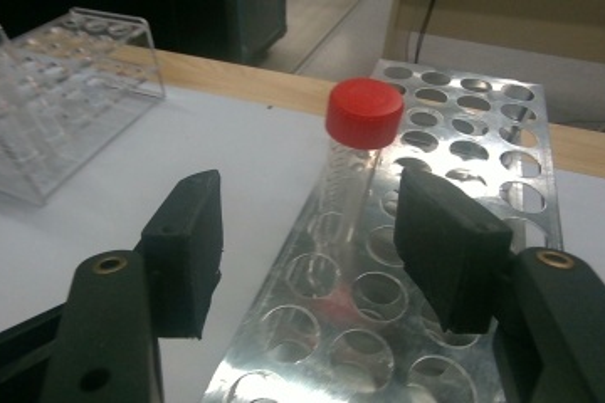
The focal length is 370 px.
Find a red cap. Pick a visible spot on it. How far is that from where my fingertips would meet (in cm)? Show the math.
Where the fingertips would meet: at (312, 222), depth ~ 11.2 cm
Red cap: at (363, 113), depth ~ 9.6 cm
Forward = object depth - fingertip depth = 9.6 - 11.2 = -1.6 cm
Right of the fingertips ~ 1.2 cm
Down from the fingertips ~ -3.0 cm
Straight-line distance = sqrt(forward**2 + right**2 + down**2) = sqrt((-1.6)**2 + 1.2**2 + (-3.0)**2) = 3.6 cm
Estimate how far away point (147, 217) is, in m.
0.249
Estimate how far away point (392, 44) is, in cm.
140.9
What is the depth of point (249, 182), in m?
0.272
